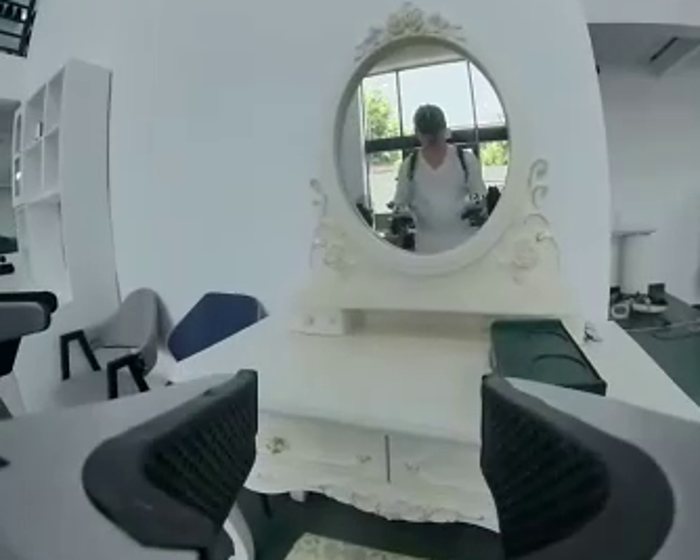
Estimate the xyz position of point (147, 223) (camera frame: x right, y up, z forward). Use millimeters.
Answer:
(-852, 210, 1189)

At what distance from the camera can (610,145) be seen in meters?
2.487

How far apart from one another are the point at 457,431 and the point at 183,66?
1381mm

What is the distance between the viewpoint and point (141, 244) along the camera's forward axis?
1.236 metres

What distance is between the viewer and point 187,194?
105.7 centimetres

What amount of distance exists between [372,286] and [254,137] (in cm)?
57.7

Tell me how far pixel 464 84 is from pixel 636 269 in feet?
10.906

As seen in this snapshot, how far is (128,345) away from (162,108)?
980mm

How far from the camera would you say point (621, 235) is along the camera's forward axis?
263.5 centimetres

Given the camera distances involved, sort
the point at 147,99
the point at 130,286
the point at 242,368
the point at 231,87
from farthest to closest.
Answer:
the point at 130,286 → the point at 147,99 → the point at 231,87 → the point at 242,368

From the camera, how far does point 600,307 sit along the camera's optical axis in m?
0.656

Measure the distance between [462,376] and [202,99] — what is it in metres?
1.150

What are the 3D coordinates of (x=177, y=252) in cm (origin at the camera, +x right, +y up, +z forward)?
(-67.3, 8.8, 114.7)

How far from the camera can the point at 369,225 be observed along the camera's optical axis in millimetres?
838

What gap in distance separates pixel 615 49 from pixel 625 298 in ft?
7.687

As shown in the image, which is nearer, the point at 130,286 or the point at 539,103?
the point at 539,103

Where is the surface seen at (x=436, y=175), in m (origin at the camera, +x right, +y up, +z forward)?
(0.224, 0.264, 0.757)

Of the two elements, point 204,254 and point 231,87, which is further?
point 204,254

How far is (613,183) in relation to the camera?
2.579m

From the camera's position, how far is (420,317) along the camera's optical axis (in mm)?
794

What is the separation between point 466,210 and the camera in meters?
0.746

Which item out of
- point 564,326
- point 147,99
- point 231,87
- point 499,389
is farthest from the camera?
point 147,99

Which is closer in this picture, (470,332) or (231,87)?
(470,332)
